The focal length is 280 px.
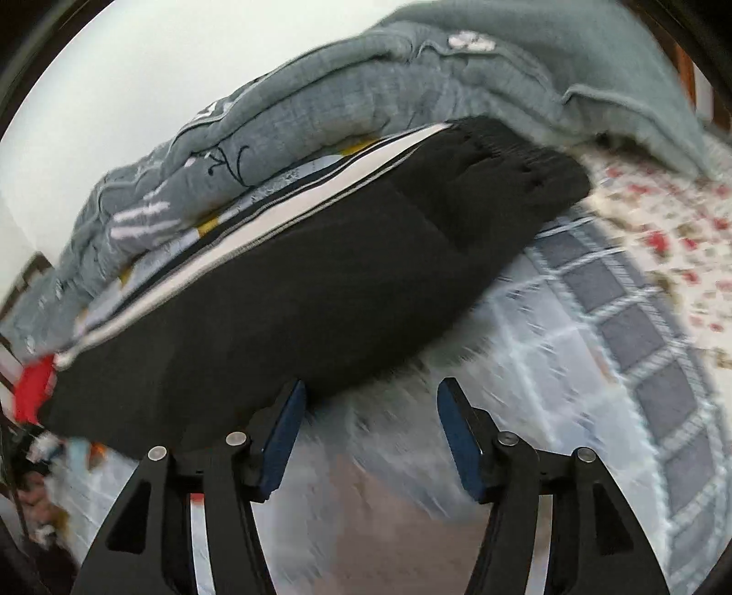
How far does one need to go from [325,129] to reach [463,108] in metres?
0.172

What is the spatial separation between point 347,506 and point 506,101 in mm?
404

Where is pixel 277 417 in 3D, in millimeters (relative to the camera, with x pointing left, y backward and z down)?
(31, -86, 35)

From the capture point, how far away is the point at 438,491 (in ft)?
0.284

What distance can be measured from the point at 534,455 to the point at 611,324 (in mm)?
86

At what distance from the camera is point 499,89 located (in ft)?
0.775

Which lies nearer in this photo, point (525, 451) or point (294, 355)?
point (525, 451)

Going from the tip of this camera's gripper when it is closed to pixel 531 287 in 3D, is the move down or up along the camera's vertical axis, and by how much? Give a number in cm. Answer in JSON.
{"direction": "up", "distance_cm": 4.9}

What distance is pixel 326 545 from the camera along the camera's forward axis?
0.273 feet

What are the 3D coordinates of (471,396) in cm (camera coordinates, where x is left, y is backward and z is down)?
(-4.1, -10.8, 3.5)

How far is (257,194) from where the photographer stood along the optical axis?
351 millimetres

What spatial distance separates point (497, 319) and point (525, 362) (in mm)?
28

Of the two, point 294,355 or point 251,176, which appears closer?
point 294,355

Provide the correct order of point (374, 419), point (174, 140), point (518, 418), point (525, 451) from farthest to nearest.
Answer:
point (174, 140) > point (374, 419) > point (518, 418) > point (525, 451)

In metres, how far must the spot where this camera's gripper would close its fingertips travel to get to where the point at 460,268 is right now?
0.071

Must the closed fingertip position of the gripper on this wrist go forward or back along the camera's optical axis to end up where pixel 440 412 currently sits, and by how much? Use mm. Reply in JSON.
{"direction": "back", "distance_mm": 28}

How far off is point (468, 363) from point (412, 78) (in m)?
0.329

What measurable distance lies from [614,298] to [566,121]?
27.0cm

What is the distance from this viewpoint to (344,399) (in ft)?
0.400

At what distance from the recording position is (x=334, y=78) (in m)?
0.249

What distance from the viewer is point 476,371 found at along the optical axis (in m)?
0.114

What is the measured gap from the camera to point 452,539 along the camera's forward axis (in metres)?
0.072

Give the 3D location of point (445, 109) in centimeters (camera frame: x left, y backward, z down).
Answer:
(-8.9, -26.9, -24.4)

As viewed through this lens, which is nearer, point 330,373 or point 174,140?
point 330,373

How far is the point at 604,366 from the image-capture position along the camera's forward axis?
89 millimetres

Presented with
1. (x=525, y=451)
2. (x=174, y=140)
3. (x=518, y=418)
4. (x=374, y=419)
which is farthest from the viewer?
(x=174, y=140)

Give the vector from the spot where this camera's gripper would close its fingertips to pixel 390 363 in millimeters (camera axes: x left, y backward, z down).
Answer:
(-7, 4, -13)
